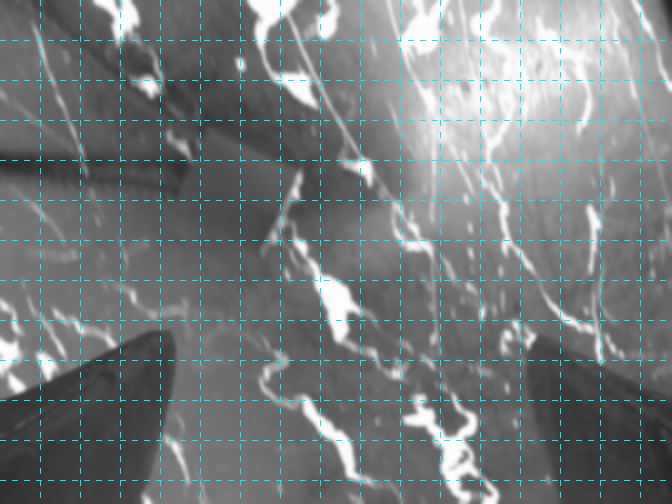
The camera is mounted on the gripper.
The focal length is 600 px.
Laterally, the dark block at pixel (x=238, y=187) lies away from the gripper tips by 0.034 m to the left.
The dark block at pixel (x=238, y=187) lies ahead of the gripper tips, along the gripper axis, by 0.055 m.
